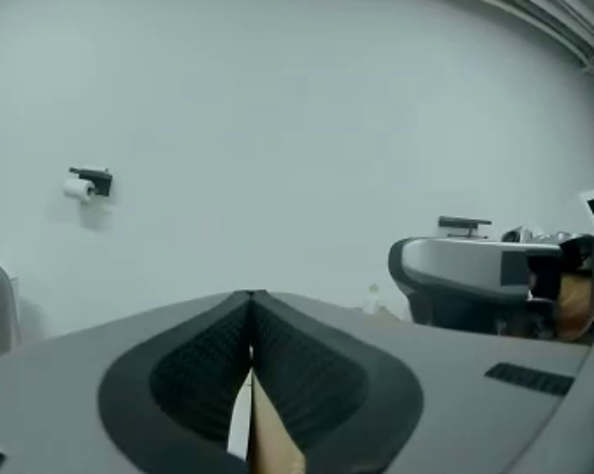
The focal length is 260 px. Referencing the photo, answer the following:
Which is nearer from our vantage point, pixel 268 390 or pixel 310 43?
pixel 268 390

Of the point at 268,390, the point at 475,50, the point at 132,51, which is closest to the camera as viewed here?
the point at 268,390

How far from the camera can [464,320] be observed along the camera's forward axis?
16.4 centimetres

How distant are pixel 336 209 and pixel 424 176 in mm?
497

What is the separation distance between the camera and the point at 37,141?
2.829 feet

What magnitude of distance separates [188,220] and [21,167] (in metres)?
0.93

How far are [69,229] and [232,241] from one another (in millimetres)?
763

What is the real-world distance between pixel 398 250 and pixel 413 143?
1.29m

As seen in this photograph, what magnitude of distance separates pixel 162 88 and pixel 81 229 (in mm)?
755

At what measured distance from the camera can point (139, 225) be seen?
3.384 ft

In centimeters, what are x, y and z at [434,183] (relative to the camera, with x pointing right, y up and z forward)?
(70.3, 23.9, 130.2)

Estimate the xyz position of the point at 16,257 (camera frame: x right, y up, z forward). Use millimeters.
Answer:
(-1337, -204, 913)

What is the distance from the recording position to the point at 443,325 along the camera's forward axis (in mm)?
175

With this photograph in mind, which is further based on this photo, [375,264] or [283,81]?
[375,264]

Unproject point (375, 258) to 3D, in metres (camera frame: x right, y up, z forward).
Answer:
(0.358, -0.107, 1.268)

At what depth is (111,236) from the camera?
1.01 meters

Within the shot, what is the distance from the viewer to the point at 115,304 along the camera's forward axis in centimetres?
105.0

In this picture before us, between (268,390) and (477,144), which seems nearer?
(268,390)

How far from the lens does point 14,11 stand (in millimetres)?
658

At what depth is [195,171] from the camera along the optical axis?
3.455 feet

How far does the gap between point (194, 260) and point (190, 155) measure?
456 mm

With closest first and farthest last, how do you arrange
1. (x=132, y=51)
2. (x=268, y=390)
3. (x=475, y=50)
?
(x=268, y=390)
(x=132, y=51)
(x=475, y=50)

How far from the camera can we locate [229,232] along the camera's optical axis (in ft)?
3.66
